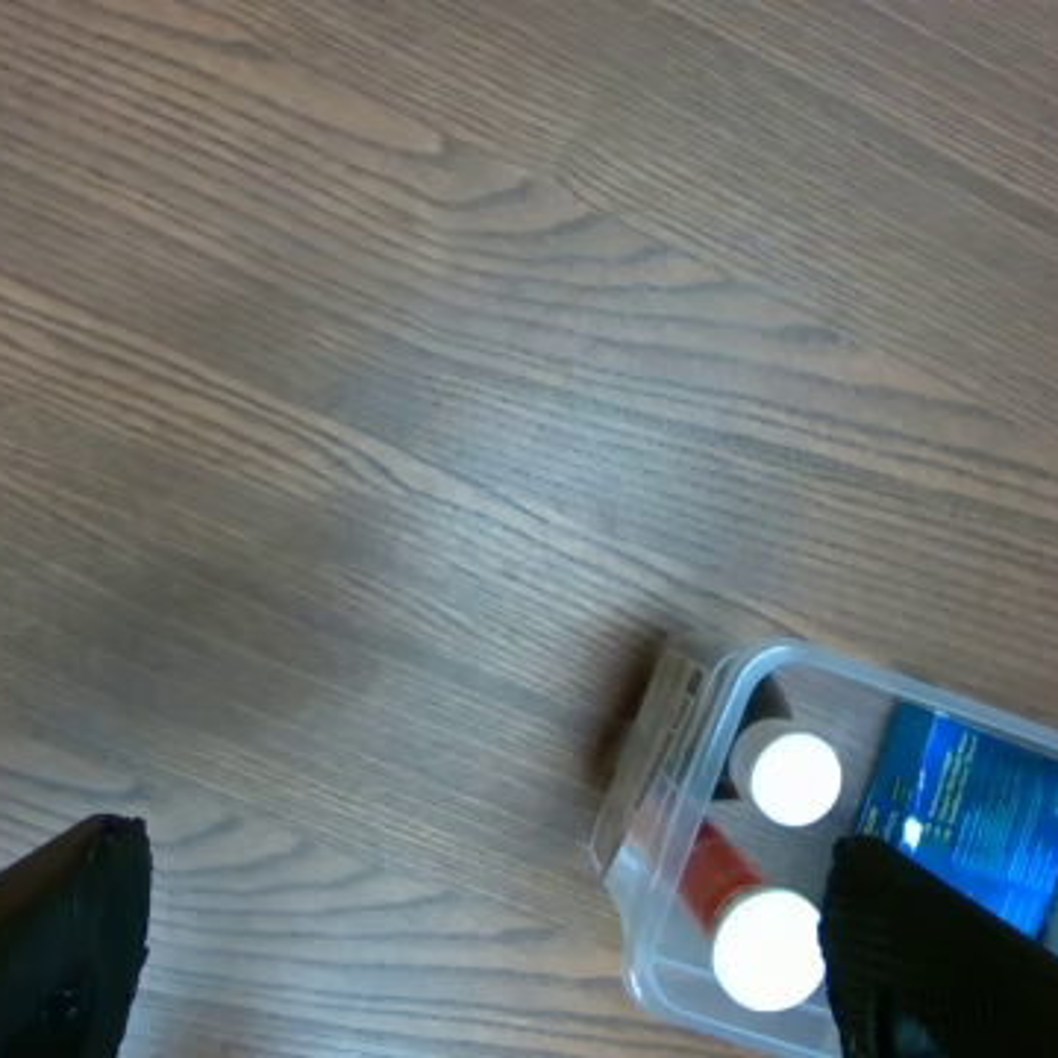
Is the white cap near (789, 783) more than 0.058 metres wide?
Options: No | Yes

No

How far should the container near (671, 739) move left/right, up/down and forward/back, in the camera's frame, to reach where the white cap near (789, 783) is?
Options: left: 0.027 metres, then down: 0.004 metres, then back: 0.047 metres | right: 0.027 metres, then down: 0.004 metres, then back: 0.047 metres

right: 0.027 metres, then down: 0.004 metres, then back: 0.047 metres

